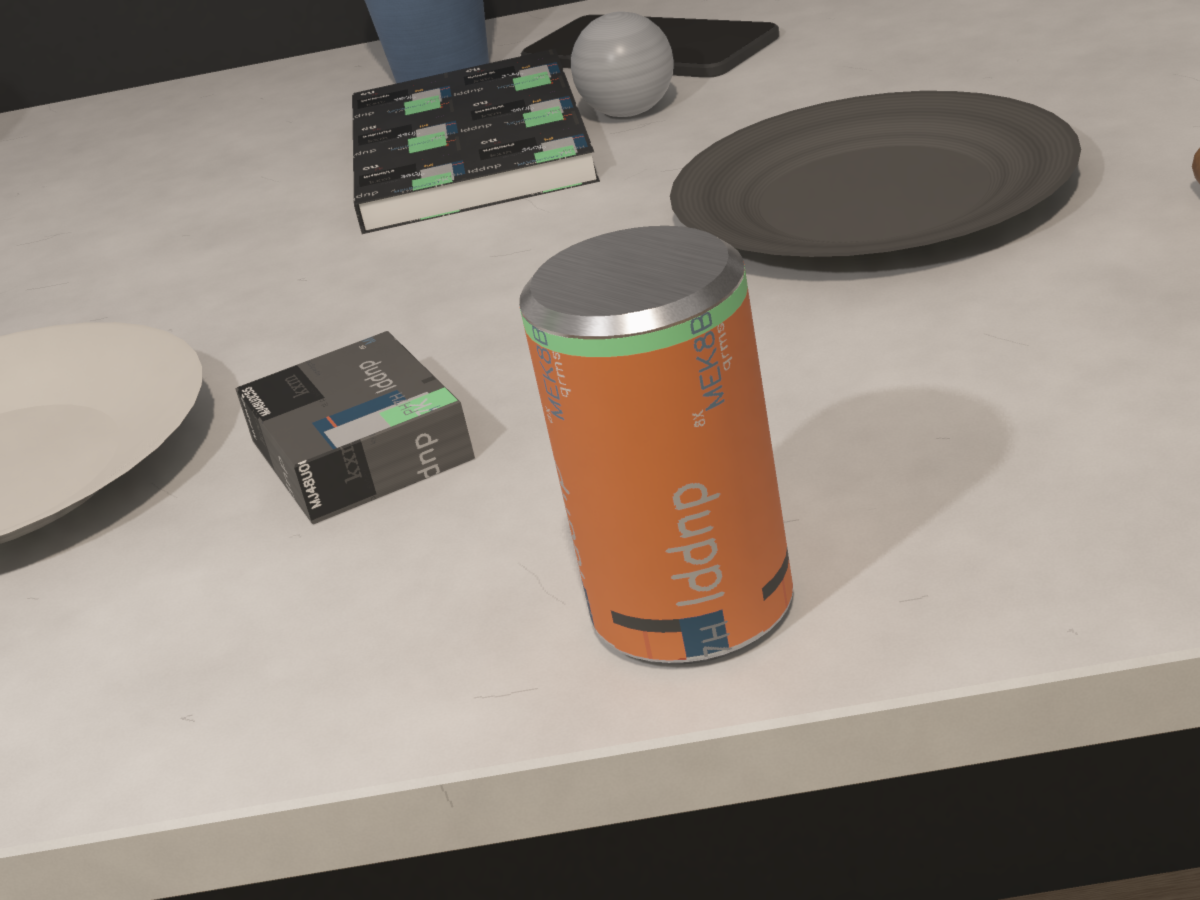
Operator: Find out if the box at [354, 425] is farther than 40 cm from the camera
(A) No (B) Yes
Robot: (B)
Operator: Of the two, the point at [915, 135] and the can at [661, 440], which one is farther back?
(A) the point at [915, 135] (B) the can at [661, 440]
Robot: (A)
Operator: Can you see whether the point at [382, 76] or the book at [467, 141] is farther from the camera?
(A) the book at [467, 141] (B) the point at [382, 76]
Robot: (B)
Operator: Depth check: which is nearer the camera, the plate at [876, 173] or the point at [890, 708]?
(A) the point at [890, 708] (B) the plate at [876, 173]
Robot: (A)
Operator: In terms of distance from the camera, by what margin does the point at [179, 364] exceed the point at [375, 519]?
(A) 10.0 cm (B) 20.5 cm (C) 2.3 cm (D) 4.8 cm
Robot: (A)
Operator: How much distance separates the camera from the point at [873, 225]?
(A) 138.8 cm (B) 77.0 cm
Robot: (B)
